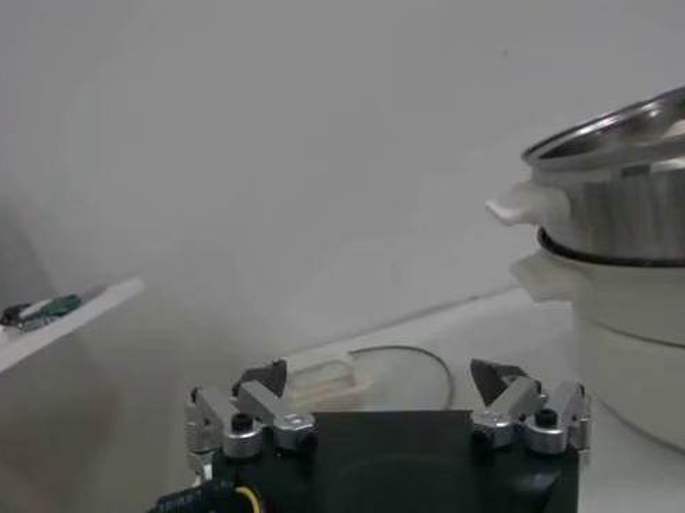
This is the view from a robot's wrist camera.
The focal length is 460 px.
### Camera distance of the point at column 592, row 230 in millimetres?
roughly 295 millimetres

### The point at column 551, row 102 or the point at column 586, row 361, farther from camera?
the point at column 551, row 102

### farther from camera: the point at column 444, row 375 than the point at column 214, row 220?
no

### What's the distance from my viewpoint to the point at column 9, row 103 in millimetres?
roughly 724 millimetres

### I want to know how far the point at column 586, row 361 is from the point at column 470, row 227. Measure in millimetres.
roughly 332 millimetres

